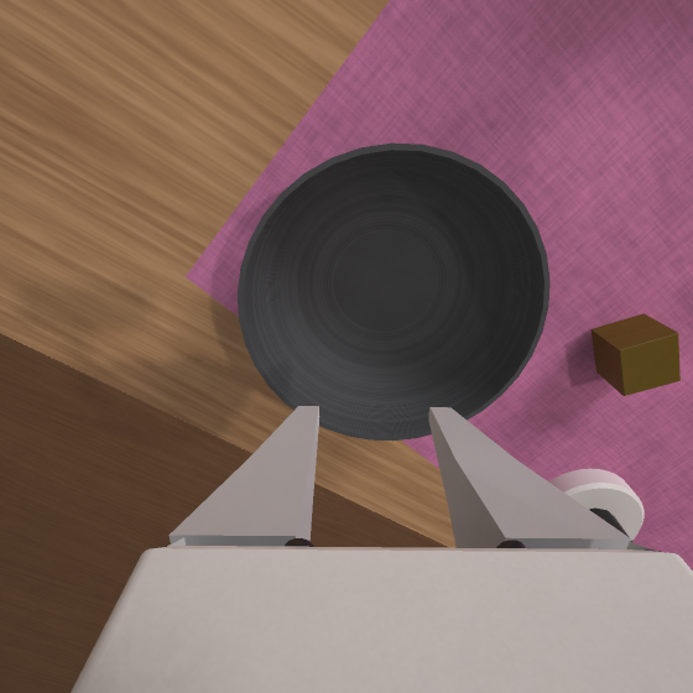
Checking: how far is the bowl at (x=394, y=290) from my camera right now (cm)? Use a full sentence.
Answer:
The camera's distance to the bowl at (x=394, y=290) comes out to 30.0 centimetres.
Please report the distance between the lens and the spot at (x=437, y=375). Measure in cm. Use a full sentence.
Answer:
From the lens, the spot at (x=437, y=375) is about 30.1 centimetres away.
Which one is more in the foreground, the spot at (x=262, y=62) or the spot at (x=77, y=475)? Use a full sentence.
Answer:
Between the spot at (x=262, y=62) and the spot at (x=77, y=475), the one more in the foreground is the spot at (x=262, y=62).
